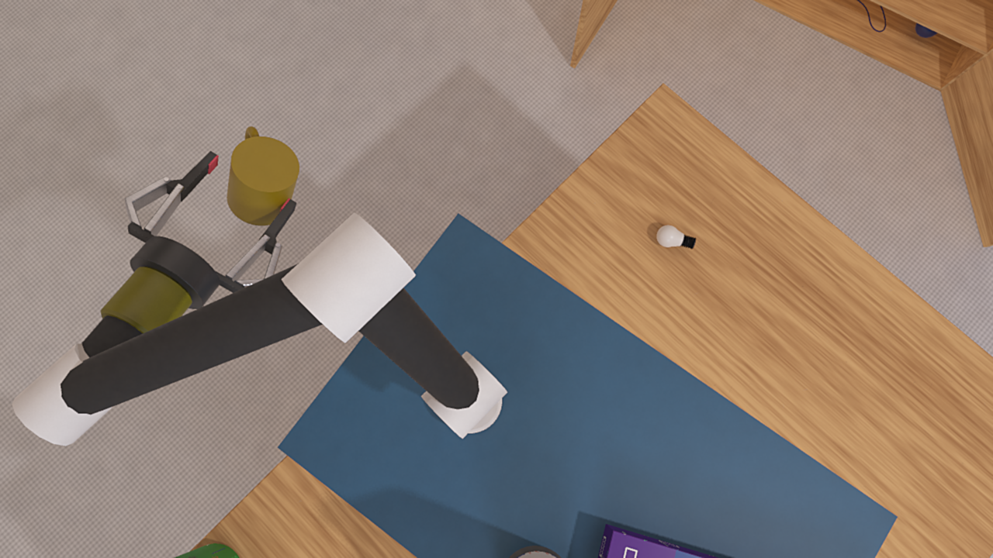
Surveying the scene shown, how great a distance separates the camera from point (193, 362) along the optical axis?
49.2cm

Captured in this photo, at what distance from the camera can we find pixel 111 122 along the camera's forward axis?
163.2cm

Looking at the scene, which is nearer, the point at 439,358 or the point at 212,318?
the point at 212,318

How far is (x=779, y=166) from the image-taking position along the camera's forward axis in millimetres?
1600

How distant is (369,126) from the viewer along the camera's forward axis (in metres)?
1.63

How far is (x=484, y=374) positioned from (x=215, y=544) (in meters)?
0.41

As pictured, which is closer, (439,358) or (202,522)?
(439,358)

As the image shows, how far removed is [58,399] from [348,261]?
322mm

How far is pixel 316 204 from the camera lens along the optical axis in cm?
158.1

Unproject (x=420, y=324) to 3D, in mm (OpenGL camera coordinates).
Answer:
(-59, -35, -507)

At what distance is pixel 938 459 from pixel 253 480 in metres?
1.27

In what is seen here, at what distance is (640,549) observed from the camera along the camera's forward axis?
0.74m

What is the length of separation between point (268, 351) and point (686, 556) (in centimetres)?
107.1

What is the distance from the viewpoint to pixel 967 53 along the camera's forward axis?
5.227 feet

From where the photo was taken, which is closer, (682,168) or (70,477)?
(682,168)

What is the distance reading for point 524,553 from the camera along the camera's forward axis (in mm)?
757

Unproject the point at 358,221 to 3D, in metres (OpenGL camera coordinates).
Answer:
(-0.091, 0.038, -0.431)

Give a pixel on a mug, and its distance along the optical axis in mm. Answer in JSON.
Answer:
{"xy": [261, 178], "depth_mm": 693}
